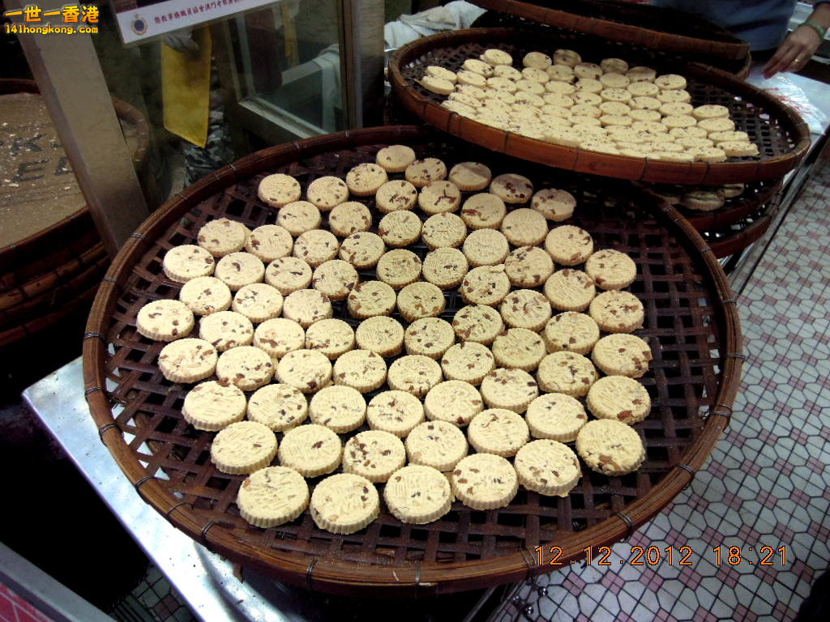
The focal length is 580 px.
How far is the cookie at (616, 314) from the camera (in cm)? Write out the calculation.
Edge pixels: (588, 312), (644, 312)
Actual size ≈ 5.7 cm
Size in pixels = 644 - 588 = 56 px
Distance from the camera = focal length · actual size / size in pixels = 580 · 5.7 / 56 = 59.0 cm
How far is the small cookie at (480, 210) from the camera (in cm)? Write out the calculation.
Edge pixels: (460, 210), (506, 210)
Actual size ≈ 5.9 cm
Size in pixels = 506 - 460 = 46 px
Distance from the camera = focal length · actual size / size in pixels = 580 · 5.9 / 46 = 74.4 cm
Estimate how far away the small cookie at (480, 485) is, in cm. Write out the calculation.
Edge pixels: (450, 482), (518, 482)
Actual size ≈ 5.6 cm
Size in pixels = 518 - 450 = 68 px
Distance from the camera = focal length · actual size / size in pixels = 580 · 5.6 / 68 = 47.8 cm
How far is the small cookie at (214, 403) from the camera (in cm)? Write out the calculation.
Edge pixels: (182, 406), (246, 406)
Actual size ≈ 6.5 cm
Size in pixels = 246 - 182 = 64 px
Distance from the camera = focal length · actual size / size in pixels = 580 · 6.5 / 64 = 58.9 cm
